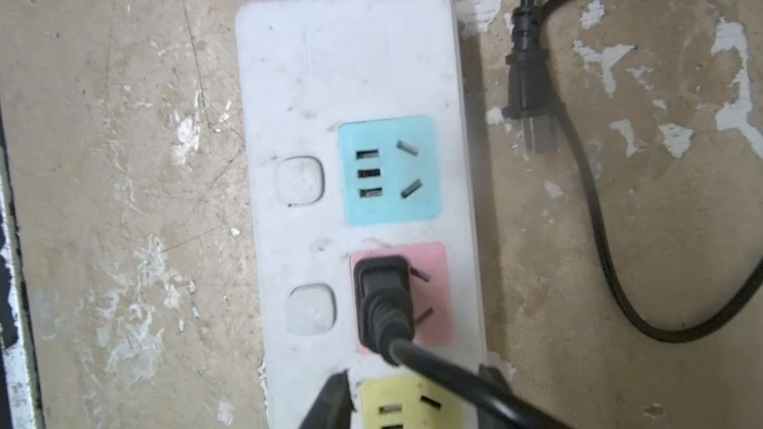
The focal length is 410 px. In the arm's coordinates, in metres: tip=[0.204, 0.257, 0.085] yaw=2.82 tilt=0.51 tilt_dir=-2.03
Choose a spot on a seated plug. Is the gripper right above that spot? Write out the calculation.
Seated plug: at (379, 299)
Going straight down, the gripper lands at: (402, 324)
Offset right in the picture ≈ -0.008 m
Offset up in the picture ≈ 0.014 m
Picture right, in the arm's axes = (cos(yaw), sin(yaw)) = (cos(2.82), sin(2.82)) = (-0.949, 0.316)
Picture up, in the arm's axes = (-sin(yaw), cos(yaw)) = (-0.316, -0.949)
Move = offset right × picture right + offset up × picture up = -0.008 × (-0.949, 0.316) + 0.014 × (-0.316, -0.949) = (0.003, -0.016) m
New position = tip + move = (0.204, 0.257) + (0.003, -0.016) = (0.207, 0.241) m
Length of the move = √(0.003² + (-0.016)²) = 0.016 m
Lined up (within 0.02 m)? 0.016 < 0.02, so yes
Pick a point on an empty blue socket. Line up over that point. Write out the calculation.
Empty blue socket: at (388, 169)
Going straight down, the gripper lands at: (402, 324)
Offset right in the picture ≈ -0.005 m
Offset up in the picture ≈ 0.051 m
Picture right, in the arm's axes = (cos(yaw), sin(yaw)) = (cos(2.82), sin(2.82)) = (-0.949, 0.316)
Picture up, in the arm's axes = (-sin(yaw), cos(yaw)) = (-0.316, -0.949)
Move = offset right × picture right + offset up × picture up = -0.005 × (-0.949, 0.316) + 0.051 × (-0.316, -0.949) = (-0.011, -0.050) m
New position = tip + move = (0.204, 0.257) + (-0.011, -0.050) = (0.193, 0.207) m
Length of the move = √((-0.011)² + (-0.050)²) = 0.051 m
Lined up before the move (within 0.02 m)? 0.051 ≥ 0.02, so no
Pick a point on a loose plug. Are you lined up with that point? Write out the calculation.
Loose plug: at (528, 83)
Going straight down, the gripper lands at: (402, 324)
Offset right in the picture ≈ 0.047 m
Offset up in the picture ≈ 0.081 m
Picture right, in the arm's axes = (cos(yaw), sin(yaw)) = (cos(2.82), sin(2.82)) = (-0.949, 0.316)
Picture up, in the arm's axes = (-sin(yaw), cos(yaw)) = (-0.316, -0.949)
Move = offset right × picture right + offset up × picture up = 0.047 × (-0.949, 0.316) + 0.081 × (-0.316, -0.949) = (-0.070, -0.062) m
New position = tip + move = (0.204, 0.257) + (-0.070, -0.062) = (0.134, 0.195) m
Length of the move = √((-0.070)² + (-0.062)²) = 0.094 m
Lined up (within 0.02 m)? 0.094 ≥ 0.02, so no
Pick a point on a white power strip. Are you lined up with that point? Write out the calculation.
White power strip: at (347, 51)
Going straight down, the gripper lands at: (402, 324)
Offset right in the picture ≈ -0.019 m
Offset up in the picture ≈ 0.089 m
Picture right, in the arm's axes = (cos(yaw), sin(yaw)) = (cos(2.82), sin(2.82)) = (-0.949, 0.316)
Picture up, in the arm's axes = (-sin(yaw), cos(yaw)) = (-0.316, -0.949)
Move = offset right × picture right + offset up × picture up = -0.019 × (-0.949, 0.316) + 0.089 × (-0.316, -0.949) = (-0.010, -0.090) m
New position = tip + move = (0.204, 0.257) + (-0.010, -0.090) = (0.194, 0.167) m
Length of the move = √((-0.010)² + (-0.090)²) = 0.091 m
Lined up (within 0.02 m)? 0.091 ≥ 0.02, so no
